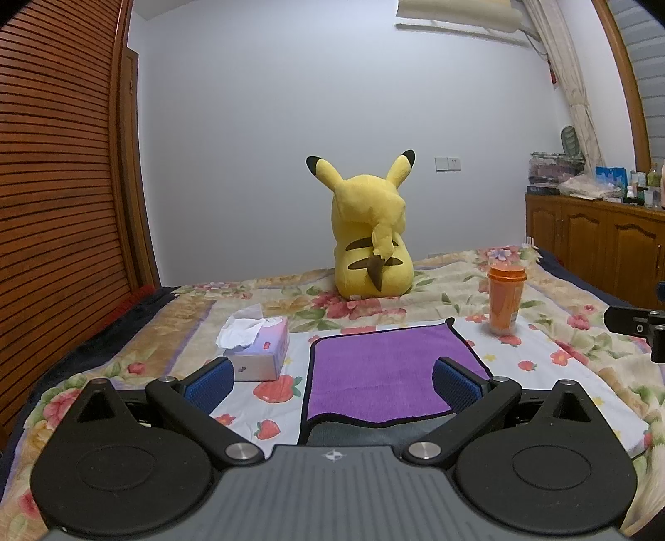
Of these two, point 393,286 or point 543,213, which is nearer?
point 393,286

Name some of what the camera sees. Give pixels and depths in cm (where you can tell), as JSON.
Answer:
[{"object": "slatted wooden wall", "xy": [58, 208]}, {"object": "purple towel", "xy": [382, 371], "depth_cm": 49.2}, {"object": "yellow plush toy", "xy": [372, 246], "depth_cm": 84.9}, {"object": "tissue box", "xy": [260, 350], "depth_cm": 48.8}, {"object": "orange cup", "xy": [505, 300], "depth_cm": 53.3}]

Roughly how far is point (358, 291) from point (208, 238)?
1345 millimetres

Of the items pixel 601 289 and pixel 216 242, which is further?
pixel 216 242

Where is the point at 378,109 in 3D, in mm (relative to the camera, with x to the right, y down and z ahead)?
(249, -1080, 1632)

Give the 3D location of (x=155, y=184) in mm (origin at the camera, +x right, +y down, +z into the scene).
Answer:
(-1191, -686, 1702)

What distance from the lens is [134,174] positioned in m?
1.565

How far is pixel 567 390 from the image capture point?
0.075 meters

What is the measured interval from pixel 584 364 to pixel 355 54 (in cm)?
195.6

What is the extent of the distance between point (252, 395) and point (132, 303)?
2.079ft

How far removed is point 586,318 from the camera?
581 millimetres

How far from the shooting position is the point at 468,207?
5.965 ft

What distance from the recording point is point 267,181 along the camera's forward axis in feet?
5.719

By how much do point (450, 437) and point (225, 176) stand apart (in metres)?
1.938

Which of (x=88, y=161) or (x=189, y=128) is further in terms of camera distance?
(x=189, y=128)

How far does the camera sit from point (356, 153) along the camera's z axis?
171.6 centimetres

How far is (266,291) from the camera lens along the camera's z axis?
103.7 cm

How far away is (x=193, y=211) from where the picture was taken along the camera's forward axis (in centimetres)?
177.5
